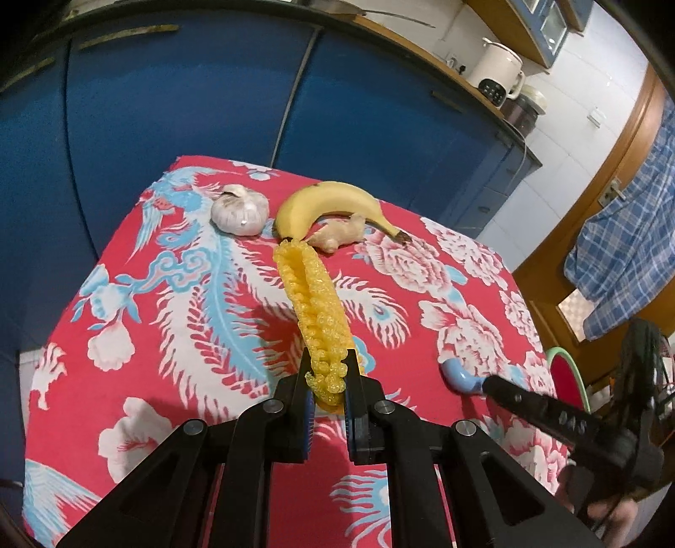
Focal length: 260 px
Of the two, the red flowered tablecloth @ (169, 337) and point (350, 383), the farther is the red flowered tablecloth @ (169, 337).
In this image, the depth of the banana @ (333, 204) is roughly 27.4 cm.
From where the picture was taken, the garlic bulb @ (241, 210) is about 20.7 cm away.
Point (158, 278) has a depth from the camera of 17.2 cm.
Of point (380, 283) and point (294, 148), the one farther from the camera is point (294, 148).
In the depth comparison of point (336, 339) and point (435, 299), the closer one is point (336, 339).
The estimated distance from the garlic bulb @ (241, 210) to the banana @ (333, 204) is 10.7 cm.
